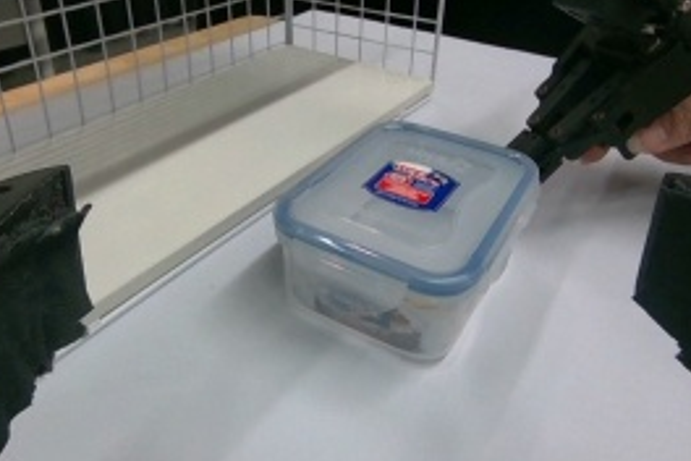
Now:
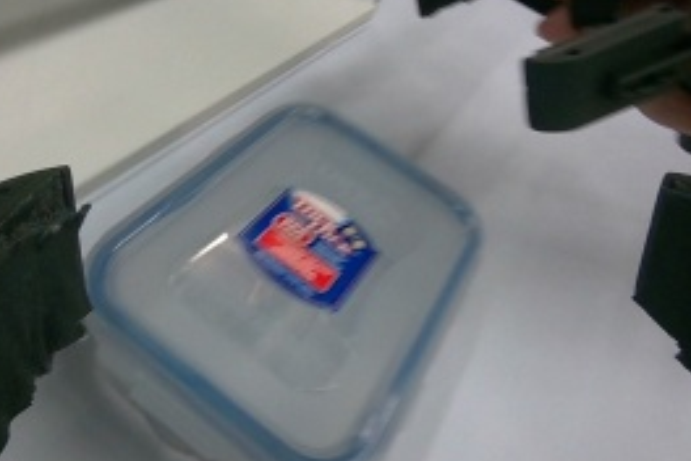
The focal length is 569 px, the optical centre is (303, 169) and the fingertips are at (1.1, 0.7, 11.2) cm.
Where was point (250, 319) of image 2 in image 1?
[382, 220]
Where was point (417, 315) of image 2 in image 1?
[497, 211]
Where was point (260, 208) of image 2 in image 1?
[373, 172]
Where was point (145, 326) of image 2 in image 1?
[316, 229]
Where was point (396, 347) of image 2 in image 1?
[485, 227]
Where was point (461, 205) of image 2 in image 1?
[514, 155]
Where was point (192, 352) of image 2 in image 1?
[348, 237]
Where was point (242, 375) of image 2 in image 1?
[381, 245]
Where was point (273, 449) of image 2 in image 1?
[409, 274]
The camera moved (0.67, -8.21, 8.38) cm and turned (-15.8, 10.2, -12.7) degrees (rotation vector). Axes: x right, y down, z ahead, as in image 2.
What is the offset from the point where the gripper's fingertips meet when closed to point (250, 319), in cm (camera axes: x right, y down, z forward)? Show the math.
In image 1: (382, 220)
Lens distortion: small
With the camera's turn undone = (382, 220) rotated by (15.8, -10.2, 12.7) degrees = (285, 68)
Parallax in y = 68 - 319 = -251 px
Pixels from centre = 68 - 169 = -101 px
Depth = (focal length · move down - pixels from centre · move ahead) / parallax = (569 · (-8.21) - (-101) · 8.38) / (-251) = (-4671.49 - (-846.38)) / (-251) = -3825.11 / (-251) = 15.2 cm
Right of the camera = (x - centre x) · depth / focal length = (250 - 303) · 15.2 / 569 = -1.4 cm
Down from the camera = (y - centre y) · depth / focal length = (319 - 169) · 15.2 / 569 = 4.0 cm
Offset = (right, down, depth) - fingertips = (-1.4, 4.0, 15.2) - (1.1, 0.7, 11.2) = (-2.5, 3.3, 4.0) cm
If I closed now, would that point be between the fingertips? no
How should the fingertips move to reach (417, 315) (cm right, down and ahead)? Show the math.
In image 1: (497, 211)
Lens distortion: small
With the camera's turn undone = (497, 211) rotated by (15.8, -10.2, 12.7) degrees = (395, 85)
Parallax in y = 85 - 315 = -230 px
Pixels from centre = 85 - 169 = -84 px
Depth = (focal length · move down - pixels from centre · move ahead) / parallax = (569 · (-8.21) - (-84) · 8.38) / (-230) = (-4671.49 - (-703.92)) / (-230) = -3967.57 / (-230) = 17.3 cm
Right of the camera = (x - centre x) · depth / focal length = (417 - 303) · 17.3 / 569 = 3.5 cm
Down from the camera = (y - centre y) · depth / focal length = (315 - 169) · 17.3 / 569 = 4.4 cm
Offset = (right, down, depth) - fingertips = (3.5, 4.4, 17.3) - (1.1, 0.7, 11.2) = (2.4, 3.7, 6.1) cm
If I closed now, would that point be between the fingertips? no
